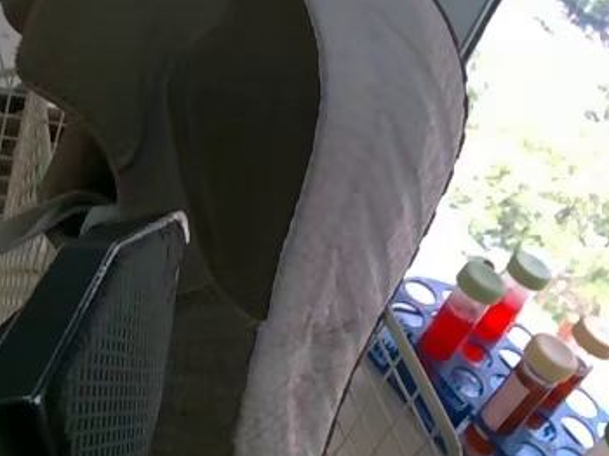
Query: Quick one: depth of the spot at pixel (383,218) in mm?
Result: 170 millimetres
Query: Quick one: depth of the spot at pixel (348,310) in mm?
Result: 174 millimetres
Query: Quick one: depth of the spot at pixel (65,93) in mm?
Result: 167 millimetres
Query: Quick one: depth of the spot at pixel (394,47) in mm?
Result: 168 millimetres
